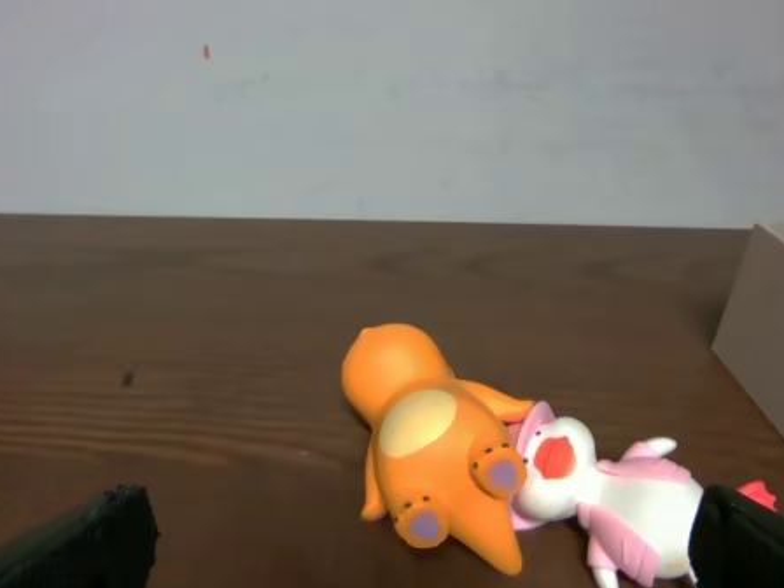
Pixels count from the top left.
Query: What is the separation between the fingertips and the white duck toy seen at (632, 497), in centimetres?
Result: 19.6 centimetres
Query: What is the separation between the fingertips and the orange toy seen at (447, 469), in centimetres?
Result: 15.4 centimetres
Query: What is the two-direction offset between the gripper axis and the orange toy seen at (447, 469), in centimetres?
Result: right: 1.4 centimetres, down: 9.5 centimetres
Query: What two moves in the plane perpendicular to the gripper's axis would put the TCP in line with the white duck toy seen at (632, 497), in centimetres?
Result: right: 9.9 centimetres, down: 11.5 centimetres
